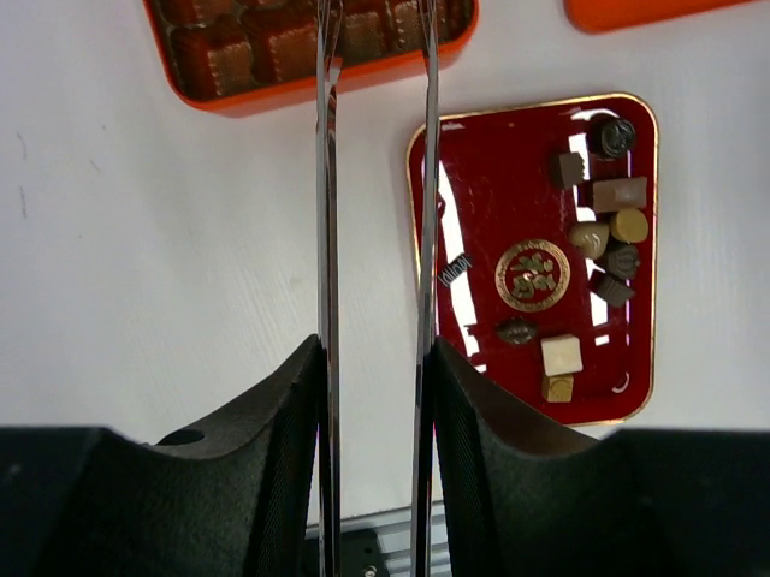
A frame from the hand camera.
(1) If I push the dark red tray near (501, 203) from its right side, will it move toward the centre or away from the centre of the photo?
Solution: toward the centre
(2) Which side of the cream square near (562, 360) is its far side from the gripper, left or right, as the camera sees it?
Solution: right
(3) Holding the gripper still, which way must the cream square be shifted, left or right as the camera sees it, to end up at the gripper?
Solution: left
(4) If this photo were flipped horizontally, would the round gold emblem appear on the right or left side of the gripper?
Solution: left
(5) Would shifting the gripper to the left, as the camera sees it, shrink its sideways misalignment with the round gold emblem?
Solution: no
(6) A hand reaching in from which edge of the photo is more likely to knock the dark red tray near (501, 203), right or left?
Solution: right
